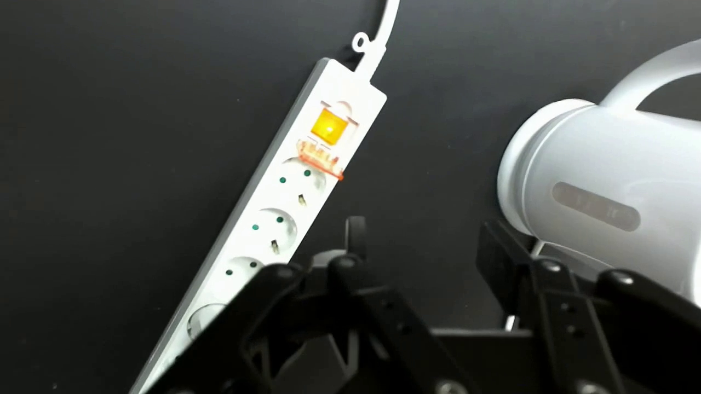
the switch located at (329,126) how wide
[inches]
Roughly 0.8 in.
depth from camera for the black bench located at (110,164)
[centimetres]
28.1 cm from the camera.
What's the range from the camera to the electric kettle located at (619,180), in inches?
It's roughly 10.6 in from the lens.
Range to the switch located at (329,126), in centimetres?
Its depth is about 27.7 cm.
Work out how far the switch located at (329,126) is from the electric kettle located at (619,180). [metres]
Straight line: 0.198 m.
